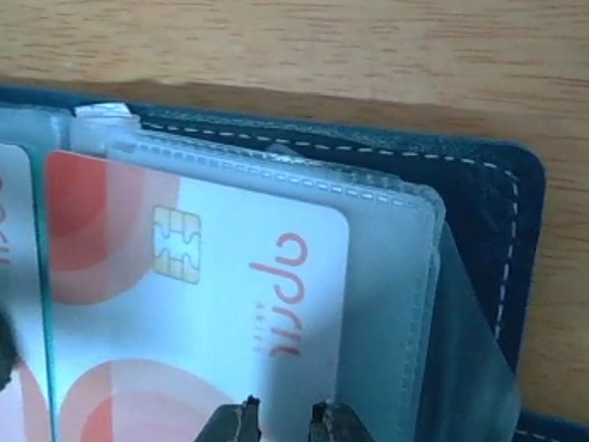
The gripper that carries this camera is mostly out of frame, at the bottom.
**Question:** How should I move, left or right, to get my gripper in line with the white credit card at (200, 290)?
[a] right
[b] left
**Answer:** [b] left

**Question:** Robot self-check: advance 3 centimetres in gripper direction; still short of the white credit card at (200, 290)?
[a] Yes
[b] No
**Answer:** [b] No

